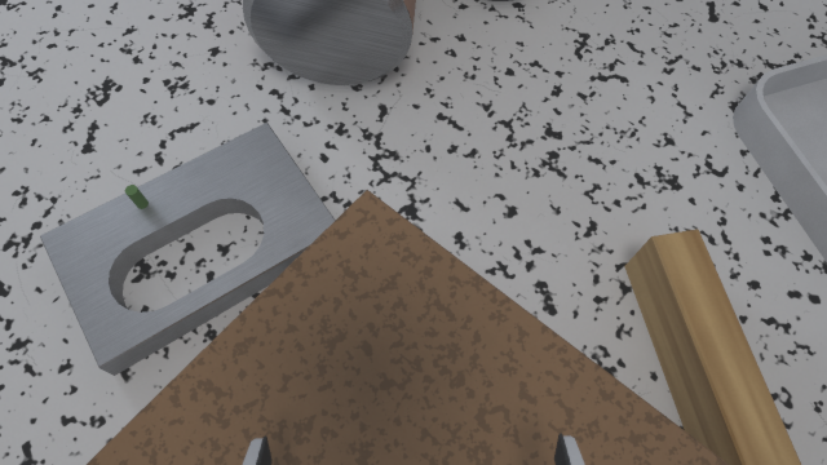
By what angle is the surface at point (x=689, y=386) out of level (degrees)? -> 90 degrees
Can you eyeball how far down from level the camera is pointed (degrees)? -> 64 degrees
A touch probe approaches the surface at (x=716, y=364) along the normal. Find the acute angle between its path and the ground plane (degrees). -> 90 degrees
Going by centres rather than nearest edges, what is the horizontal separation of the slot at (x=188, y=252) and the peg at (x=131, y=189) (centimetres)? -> 3.1 cm
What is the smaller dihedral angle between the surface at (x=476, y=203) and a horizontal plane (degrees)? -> 0 degrees
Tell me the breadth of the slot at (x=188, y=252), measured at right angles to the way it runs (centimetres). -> 3.2 cm
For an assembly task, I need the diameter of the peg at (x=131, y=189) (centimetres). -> 0.5 cm
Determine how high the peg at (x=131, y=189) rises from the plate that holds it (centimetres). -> 1.2 cm
